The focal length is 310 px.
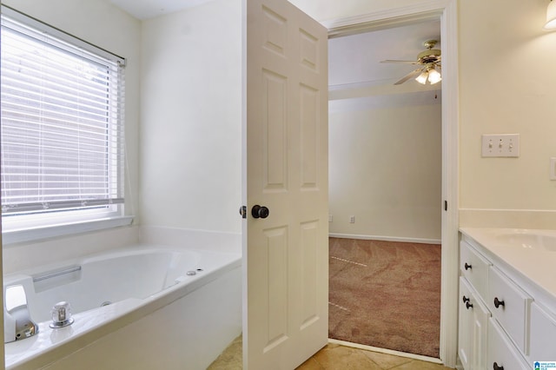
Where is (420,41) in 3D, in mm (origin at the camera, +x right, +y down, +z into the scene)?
(1585, -1595, 3408)

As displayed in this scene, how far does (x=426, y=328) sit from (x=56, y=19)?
3349 mm

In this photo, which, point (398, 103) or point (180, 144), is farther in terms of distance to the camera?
point (398, 103)

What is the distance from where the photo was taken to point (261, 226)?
156cm

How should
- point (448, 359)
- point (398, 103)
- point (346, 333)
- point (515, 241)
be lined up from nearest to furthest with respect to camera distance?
point (515, 241)
point (448, 359)
point (346, 333)
point (398, 103)

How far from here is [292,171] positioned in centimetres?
173

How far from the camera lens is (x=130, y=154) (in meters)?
2.63

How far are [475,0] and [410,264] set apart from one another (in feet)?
10.1

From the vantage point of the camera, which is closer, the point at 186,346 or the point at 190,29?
the point at 186,346

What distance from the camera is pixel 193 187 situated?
2.50 m

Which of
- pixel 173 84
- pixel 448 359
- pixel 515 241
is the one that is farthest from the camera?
pixel 173 84

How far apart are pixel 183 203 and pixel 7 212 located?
109 cm

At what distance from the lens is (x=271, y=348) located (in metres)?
1.62

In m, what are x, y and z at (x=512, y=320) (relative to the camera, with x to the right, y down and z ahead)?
(0.78, 0.45, 1.02)

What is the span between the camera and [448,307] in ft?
5.84

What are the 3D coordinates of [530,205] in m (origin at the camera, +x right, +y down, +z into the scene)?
(1.36, 0.11, 1.66)

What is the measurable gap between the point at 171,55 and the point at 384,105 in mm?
3762

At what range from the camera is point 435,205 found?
5016 mm

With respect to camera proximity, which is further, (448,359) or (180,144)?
(180,144)

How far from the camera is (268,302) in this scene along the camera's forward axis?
1.60 meters

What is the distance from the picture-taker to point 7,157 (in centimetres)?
184

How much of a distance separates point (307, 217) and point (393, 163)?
392cm

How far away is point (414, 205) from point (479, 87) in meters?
3.71
